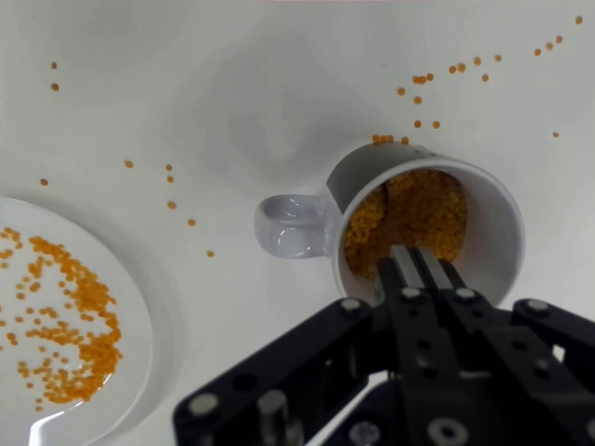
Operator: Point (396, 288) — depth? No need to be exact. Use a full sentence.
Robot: In camera coordinates, point (396, 288) has a depth of 0.14 m.
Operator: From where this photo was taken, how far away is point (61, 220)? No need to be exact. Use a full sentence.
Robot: The distance from the camera to point (61, 220) is 0.29 m.
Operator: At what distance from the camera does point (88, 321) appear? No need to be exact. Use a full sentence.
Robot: Point (88, 321) is at a depth of 0.31 m.
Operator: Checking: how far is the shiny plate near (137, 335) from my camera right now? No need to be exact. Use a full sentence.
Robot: From the lens, the shiny plate near (137, 335) is about 0.31 m away.
